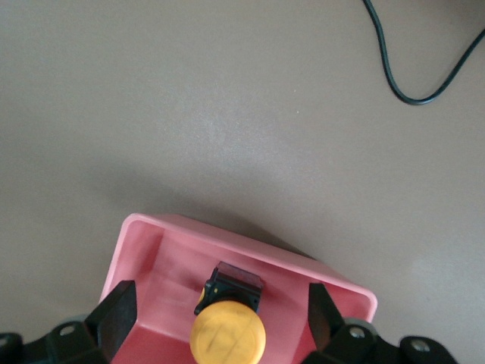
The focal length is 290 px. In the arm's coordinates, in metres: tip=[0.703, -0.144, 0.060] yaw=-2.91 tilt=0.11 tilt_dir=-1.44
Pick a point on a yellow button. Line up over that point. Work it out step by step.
Yellow button: at (226, 332)
Where the gripper would land: (225, 290)
Offset right in the image ~ 0.001 m
Offset up in the image ~ -0.016 m
Image right, in the arm's axes = (cos(yaw), sin(yaw)) = (cos(-2.91), sin(-2.91)) = (-0.973, -0.230)
Image up, in the arm's axes = (-sin(yaw), cos(yaw)) = (0.230, -0.973)
Move = offset right * image right + offset up * image up = 0.001 * (-0.973, -0.230) + (-0.016) * (0.230, -0.973) = (-0.005, 0.015) m
Goal = tip + move = (0.703, -0.144) + (-0.005, 0.015) = (0.698, -0.129) m
Length of the move = sqrt((-0.005)**2 + 0.015**2) = 0.016 m
Lined up before moving (within 0.02 m)? 0.016 < 0.02, so yes
